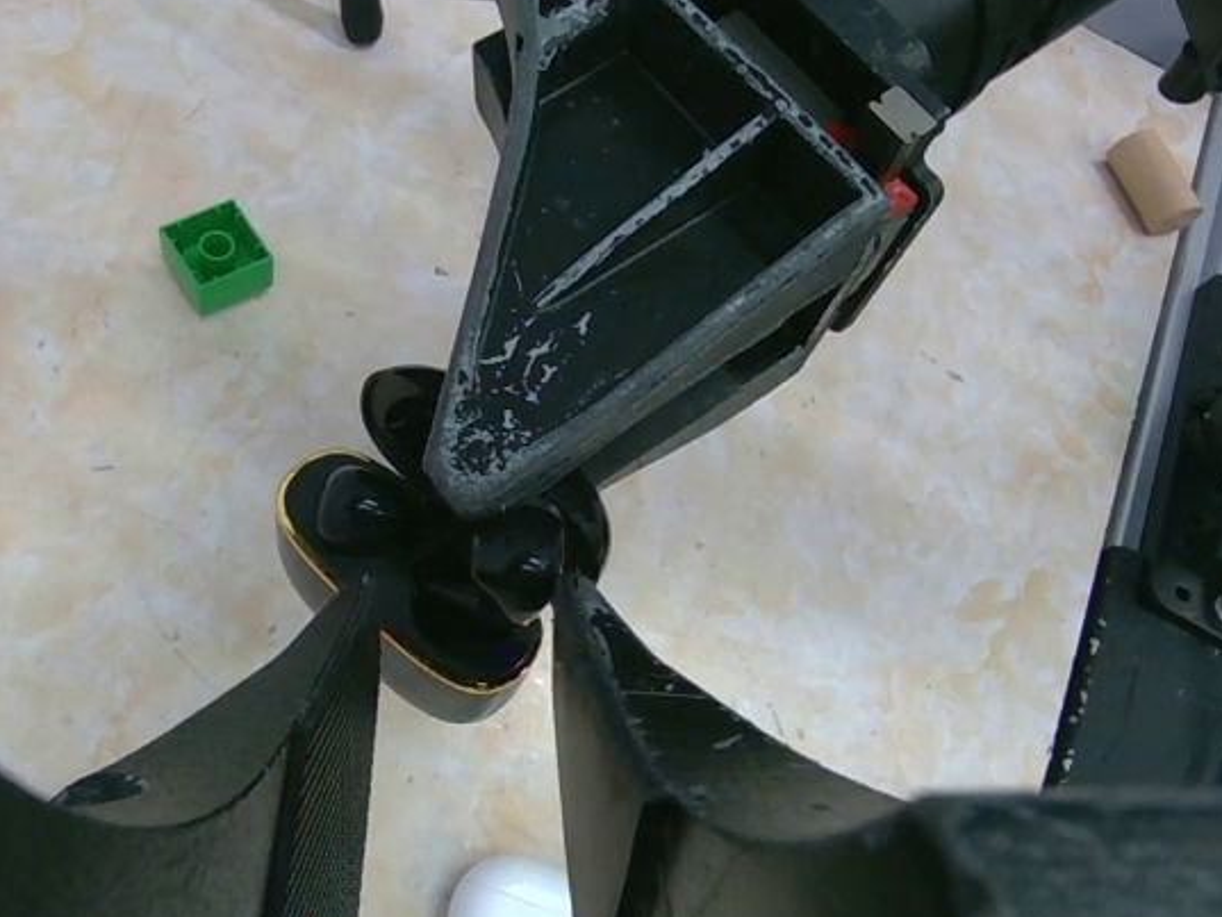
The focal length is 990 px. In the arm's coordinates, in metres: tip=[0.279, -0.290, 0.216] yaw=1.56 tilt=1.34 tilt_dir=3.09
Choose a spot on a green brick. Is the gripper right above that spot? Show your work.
Green brick: pixel (219, 258)
Going straight down, the gripper lands at: (457, 620)
Gap right in the picture ~ -0.069 m
Gap up in the picture ~ 0.189 m
Picture right, in the arm's axes = (cos(yaw), sin(yaw)) = (cos(1.56), sin(1.56)) = (0.011, 1.000)
Picture up, in the arm's axes = (-sin(yaw), cos(yaw)) = (-1.000, 0.011)
Move = gap right * picture right + gap up * picture up = -0.069 * (0.011, 1.000) + 0.189 * (-1.000, 0.011) = (-0.190, -0.067) m
New position = tip + move = (0.279, -0.290) + (-0.190, -0.067) = (0.089, -0.357) m
Distance to move = sqrt((-0.190)**2 + (-0.067)**2) = 0.201 m
Lined up (within 0.02 m)? 0.201 >= 0.02, so no
